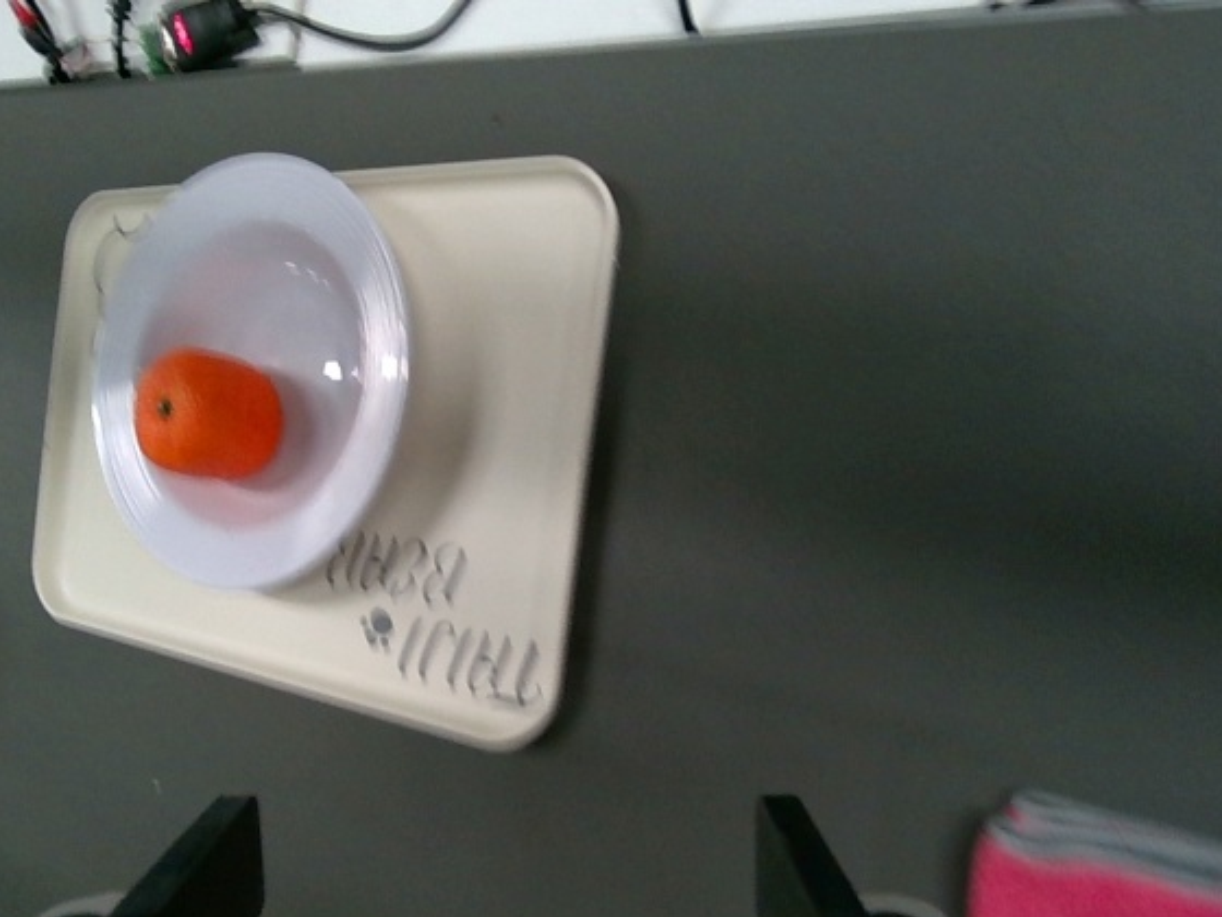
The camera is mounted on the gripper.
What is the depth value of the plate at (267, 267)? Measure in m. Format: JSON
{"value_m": 0.468}
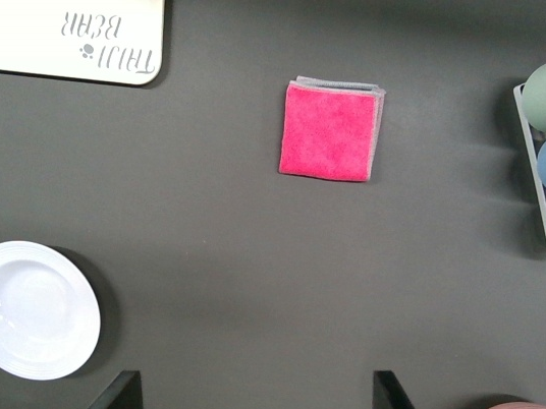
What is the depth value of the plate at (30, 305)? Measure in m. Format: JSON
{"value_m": 0.609}
